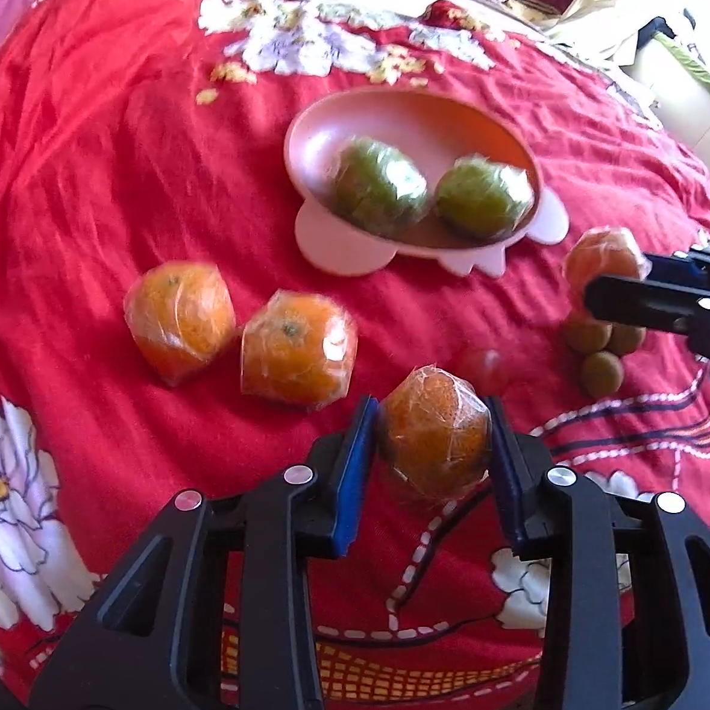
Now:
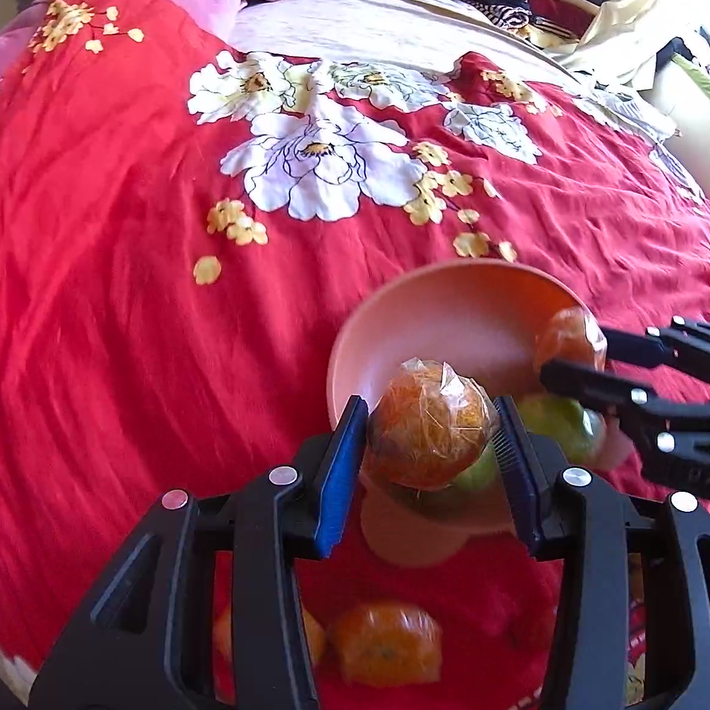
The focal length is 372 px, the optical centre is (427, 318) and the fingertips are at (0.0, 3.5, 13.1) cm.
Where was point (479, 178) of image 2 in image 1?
[431, 61]
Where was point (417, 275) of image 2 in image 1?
[369, 91]
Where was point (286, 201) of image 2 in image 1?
[273, 65]
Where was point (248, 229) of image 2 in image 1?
[242, 75]
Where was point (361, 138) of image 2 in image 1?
[338, 39]
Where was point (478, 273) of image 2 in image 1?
[420, 98]
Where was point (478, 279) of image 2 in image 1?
[419, 103]
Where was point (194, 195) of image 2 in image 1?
[201, 65]
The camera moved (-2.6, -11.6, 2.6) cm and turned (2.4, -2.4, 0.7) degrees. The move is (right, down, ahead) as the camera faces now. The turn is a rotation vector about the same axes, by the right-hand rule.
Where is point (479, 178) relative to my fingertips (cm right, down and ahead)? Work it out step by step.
Match in image 1: (431, 61)
Lens distortion: too large to triangulate
Estimated depth ≈ 26.2 cm
Right of the camera ≈ 3.9 cm
Down from the camera ≈ -10.4 cm
Offset = (right, down, depth) - fingertips = (3.9, -10.4, 26.2) - (0.0, 3.5, 13.1) = (3.9, -13.9, 13.1) cm
Between the fingers? no
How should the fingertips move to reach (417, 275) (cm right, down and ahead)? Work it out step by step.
Match in image 1: (369, 91)
Lens distortion: too large to triangulate
Estimated depth ≈ 18.7 cm
Right of the camera = (x - centre x) × depth / focal length = (417 - 427) × 18.7 / 372 = -0.5 cm
Down from the camera = (y - centre y) × depth / focal length = (275 - 318) × 18.7 / 372 = -2.2 cm
Offset = (right, down, depth) - fingertips = (-0.5, -2.2, 18.7) - (0.0, 3.5, 13.1) = (-0.5, -5.7, 5.6) cm
Between the fingers? no
